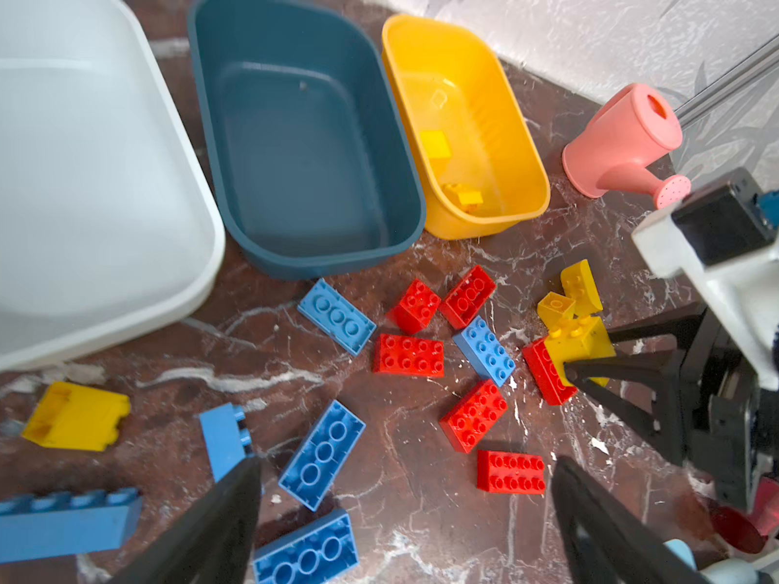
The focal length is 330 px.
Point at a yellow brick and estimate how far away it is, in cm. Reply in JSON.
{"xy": [77, 414], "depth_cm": 19.2}
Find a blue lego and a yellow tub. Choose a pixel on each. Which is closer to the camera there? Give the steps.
Blue lego: at (311, 471), depth ~ 23.9 cm
Yellow tub: at (483, 175), depth ~ 43.2 cm
Depths: 23.9 < 43.2
Closer to the camera: blue lego
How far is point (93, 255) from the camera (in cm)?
23.6
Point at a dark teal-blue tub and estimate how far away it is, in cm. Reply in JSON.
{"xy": [314, 173], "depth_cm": 32.9}
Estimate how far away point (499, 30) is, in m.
0.543
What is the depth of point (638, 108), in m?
0.420
